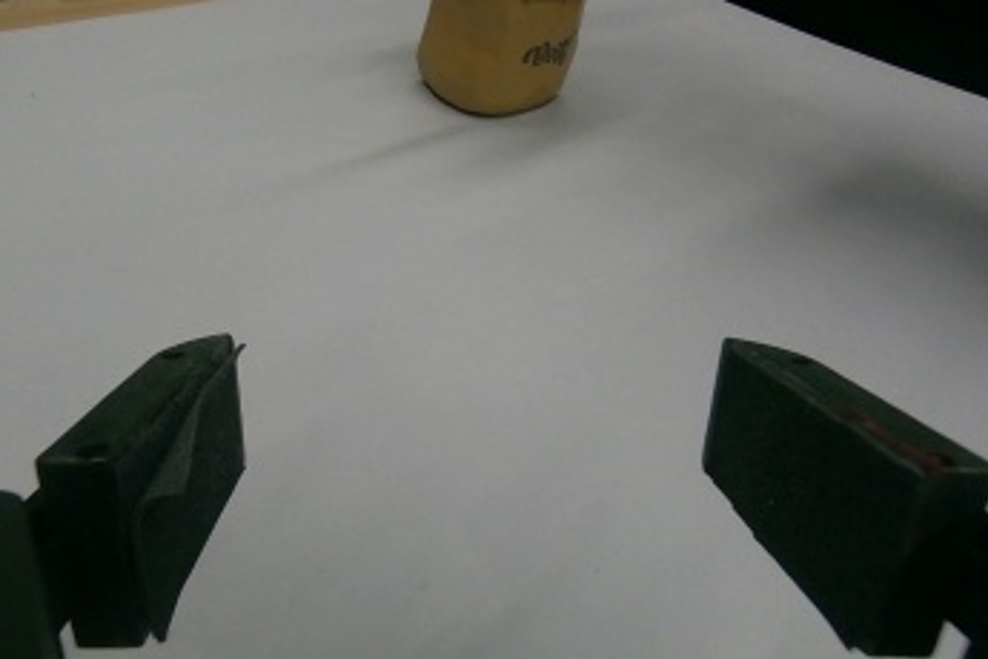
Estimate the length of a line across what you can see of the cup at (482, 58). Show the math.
True span: about 8.0 cm
Opposite edges: (419, 58), (571, 58)
Span in the image = 571 - 419 = 152 px
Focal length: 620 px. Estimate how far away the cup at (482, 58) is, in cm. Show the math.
Depth = focal length * true span / span in the image = 620 * 8.0 / 152 = 32.6 cm
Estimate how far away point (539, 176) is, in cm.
29.7
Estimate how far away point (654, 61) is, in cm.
41.6
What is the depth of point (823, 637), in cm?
15.9
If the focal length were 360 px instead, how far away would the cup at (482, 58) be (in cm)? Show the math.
Depth = focal length * true span / span in the image = 360 * 8.0 / 152 = 18.9 cm
